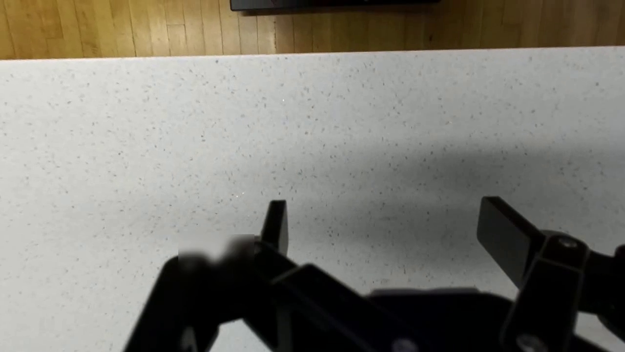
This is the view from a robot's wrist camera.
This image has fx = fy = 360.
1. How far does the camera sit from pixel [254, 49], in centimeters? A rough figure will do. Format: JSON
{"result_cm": 116}
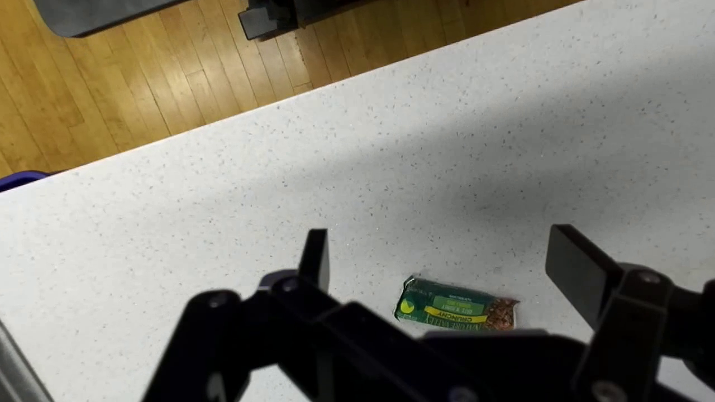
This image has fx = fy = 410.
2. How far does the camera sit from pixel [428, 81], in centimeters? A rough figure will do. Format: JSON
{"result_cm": 37}
